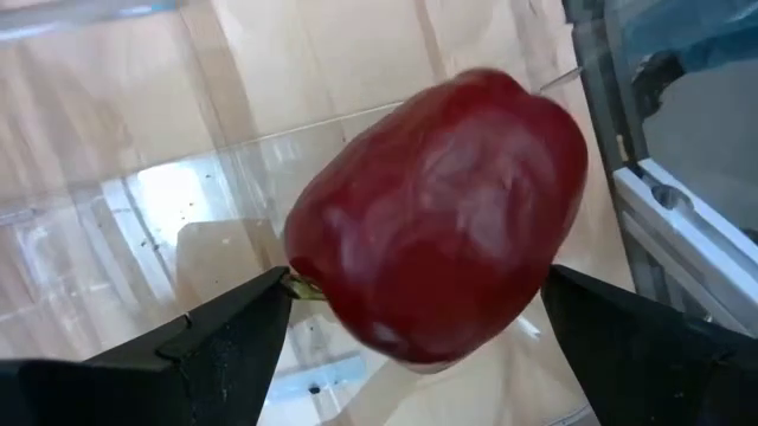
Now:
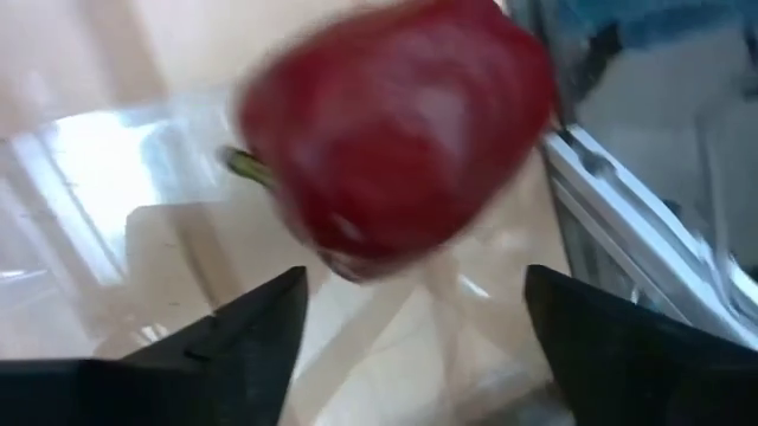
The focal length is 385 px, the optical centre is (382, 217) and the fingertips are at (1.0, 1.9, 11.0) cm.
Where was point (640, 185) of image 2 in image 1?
[719, 218]
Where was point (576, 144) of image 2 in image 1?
[646, 177]
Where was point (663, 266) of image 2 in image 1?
[739, 295]
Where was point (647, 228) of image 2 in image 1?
[724, 259]
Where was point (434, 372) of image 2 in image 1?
[490, 404]
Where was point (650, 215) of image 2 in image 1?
[729, 247]
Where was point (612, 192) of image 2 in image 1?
[688, 224]
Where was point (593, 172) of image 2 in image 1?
[665, 203]
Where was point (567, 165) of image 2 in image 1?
[637, 196]
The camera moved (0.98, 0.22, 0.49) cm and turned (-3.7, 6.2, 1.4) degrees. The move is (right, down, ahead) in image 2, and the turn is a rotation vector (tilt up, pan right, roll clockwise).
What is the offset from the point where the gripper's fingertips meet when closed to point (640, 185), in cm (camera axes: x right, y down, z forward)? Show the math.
In image 1: (719, 218)
Lens distortion: small, but the shift is too small to rely on once the turn is undone
Depth ~ 14.4 cm
Right of the camera ~ 9.8 cm
Down from the camera ~ -1.2 cm
From the fingertips = (right, down, depth) - fingertips = (9.8, -1.2, 14.4) - (1.0, 1.9, 11.0) = (8.8, -3.1, 3.4) cm
Between the fingers? no
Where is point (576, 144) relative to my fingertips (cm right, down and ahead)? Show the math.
In image 1: (646, 177)
Lens distortion: small, but the shift is too small to rely on once the turn is undone
Depth ~ 15.9 cm
Right of the camera = (x - centre x) * depth / focal length = (576 - 382) * 15.9 / 385 = 8.0 cm
Down from the camera = (y - centre y) * depth / focal length = (144 - 217) * 15.9 / 385 = -3.0 cm
From the fingertips = (right, down, depth) - fingertips = (8.0, -3.0, 15.9) - (1.0, 1.9, 11.0) = (7.0, -4.9, 4.9) cm
Between the fingers? no
